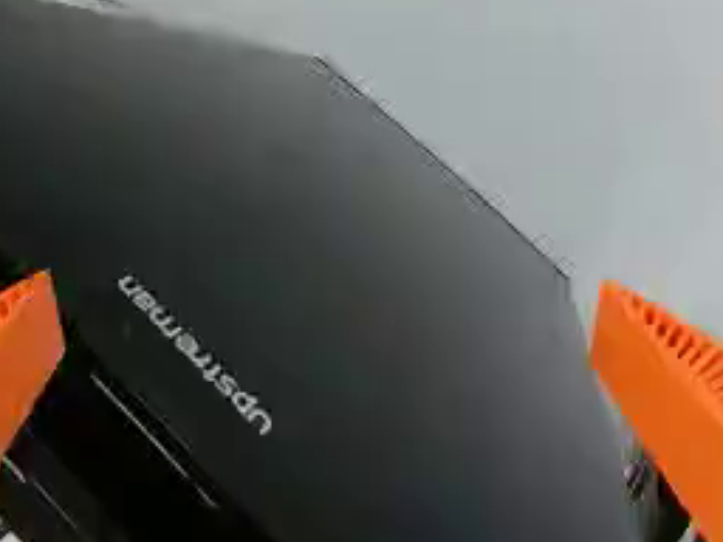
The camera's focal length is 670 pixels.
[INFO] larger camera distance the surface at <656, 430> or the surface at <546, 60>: surface at <546, 60>
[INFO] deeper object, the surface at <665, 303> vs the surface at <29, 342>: surface at <665, 303>
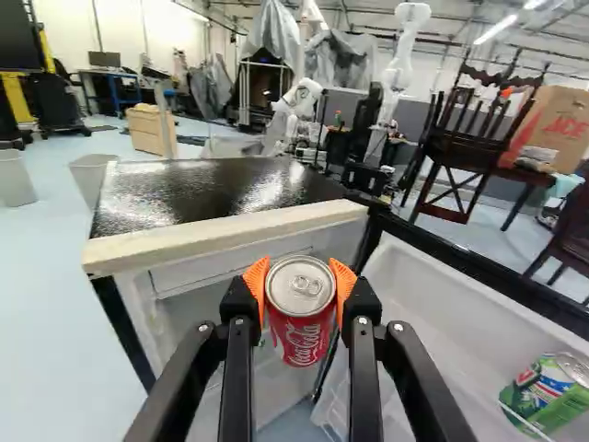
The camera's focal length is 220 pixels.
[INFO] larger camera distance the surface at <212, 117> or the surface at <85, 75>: surface at <212, 117>
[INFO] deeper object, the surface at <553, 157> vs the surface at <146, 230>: surface at <553, 157>
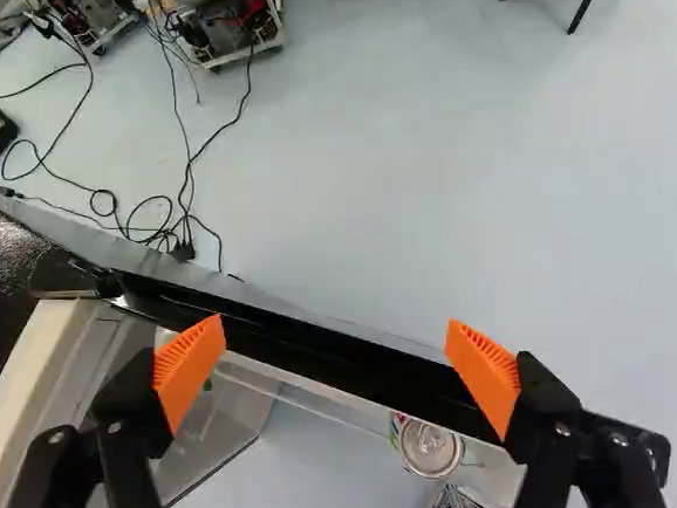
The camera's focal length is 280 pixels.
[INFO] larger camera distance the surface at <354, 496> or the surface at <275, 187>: surface at <275, 187>
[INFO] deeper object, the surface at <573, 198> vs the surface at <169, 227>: surface at <169, 227>
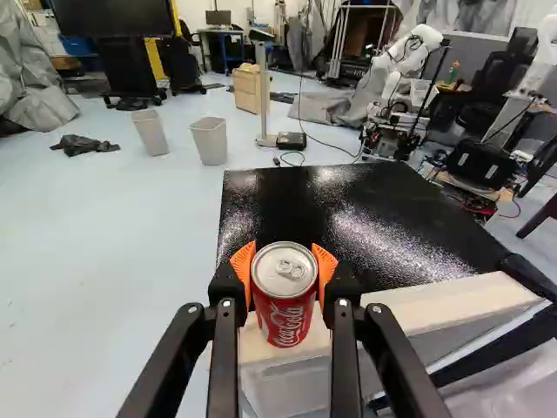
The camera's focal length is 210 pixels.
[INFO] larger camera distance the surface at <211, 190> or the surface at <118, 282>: surface at <211, 190>
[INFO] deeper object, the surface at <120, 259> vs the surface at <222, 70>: surface at <222, 70>
